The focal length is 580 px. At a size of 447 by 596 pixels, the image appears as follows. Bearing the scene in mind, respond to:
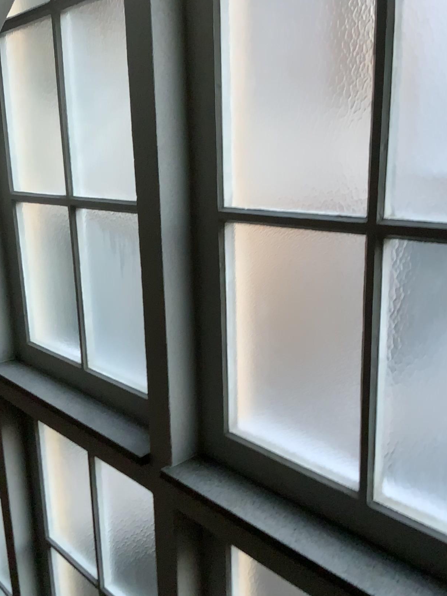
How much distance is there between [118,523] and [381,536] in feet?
5.90

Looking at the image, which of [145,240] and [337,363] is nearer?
[337,363]

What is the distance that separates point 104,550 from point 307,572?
73.4 inches

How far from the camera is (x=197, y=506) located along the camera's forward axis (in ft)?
7.24

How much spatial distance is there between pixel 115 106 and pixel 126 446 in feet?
4.74

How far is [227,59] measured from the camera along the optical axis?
6.84 ft

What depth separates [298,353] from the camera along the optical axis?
1.91m

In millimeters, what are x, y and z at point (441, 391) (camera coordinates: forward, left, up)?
(1545, -581, -249)

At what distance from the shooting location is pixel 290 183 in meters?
1.80

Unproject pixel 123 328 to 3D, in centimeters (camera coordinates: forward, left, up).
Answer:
(261, 44, -14)

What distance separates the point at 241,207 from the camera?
201cm

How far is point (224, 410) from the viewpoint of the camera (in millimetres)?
2266

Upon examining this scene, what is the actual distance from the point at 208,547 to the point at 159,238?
4.39ft

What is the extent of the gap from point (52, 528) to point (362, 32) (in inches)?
143

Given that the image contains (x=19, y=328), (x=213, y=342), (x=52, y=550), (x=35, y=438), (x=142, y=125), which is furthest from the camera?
(x=52, y=550)

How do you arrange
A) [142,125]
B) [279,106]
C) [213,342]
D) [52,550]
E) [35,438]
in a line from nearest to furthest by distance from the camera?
[279,106] < [142,125] < [213,342] < [35,438] < [52,550]

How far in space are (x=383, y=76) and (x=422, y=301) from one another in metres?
0.59

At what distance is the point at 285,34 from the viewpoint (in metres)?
1.69

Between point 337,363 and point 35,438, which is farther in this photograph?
point 35,438

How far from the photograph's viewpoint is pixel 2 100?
10.3 feet

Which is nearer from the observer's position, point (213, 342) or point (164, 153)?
point (164, 153)

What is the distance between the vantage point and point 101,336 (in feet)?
9.25

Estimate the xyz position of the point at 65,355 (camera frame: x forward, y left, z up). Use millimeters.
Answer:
(3282, 881, -324)
